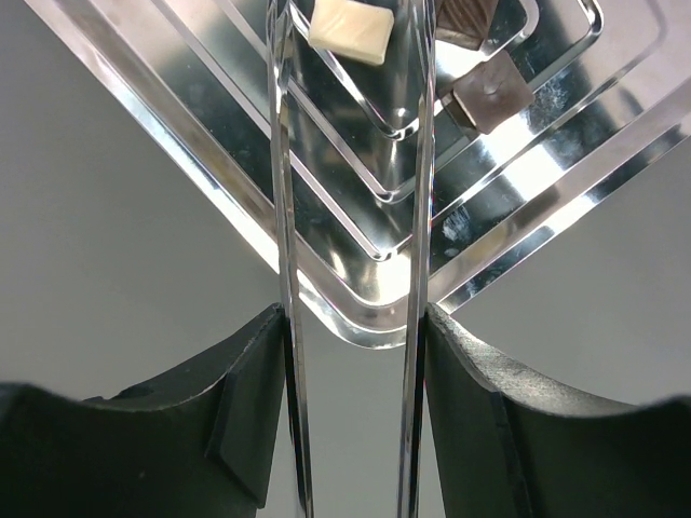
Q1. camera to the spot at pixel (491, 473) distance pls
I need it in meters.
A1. around 0.071 m

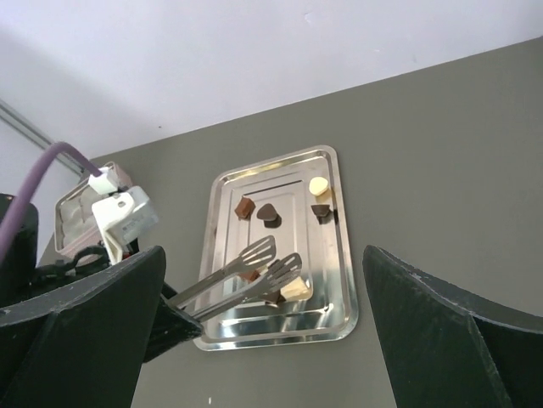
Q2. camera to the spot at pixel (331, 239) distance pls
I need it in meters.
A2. around 0.519 m

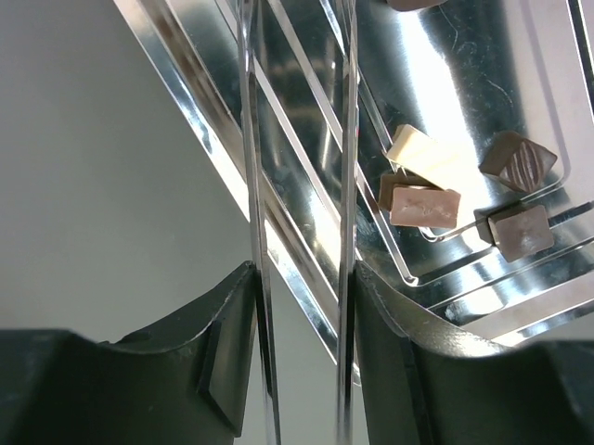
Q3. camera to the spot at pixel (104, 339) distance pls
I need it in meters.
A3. around 0.242 m

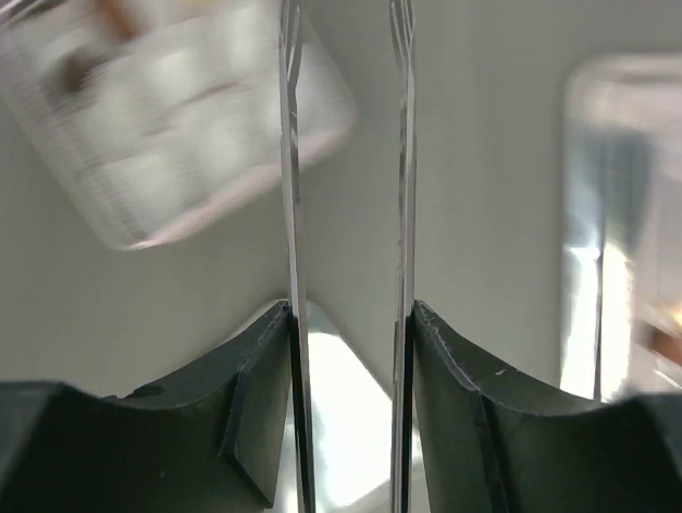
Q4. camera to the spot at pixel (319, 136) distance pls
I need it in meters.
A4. around 0.337 m

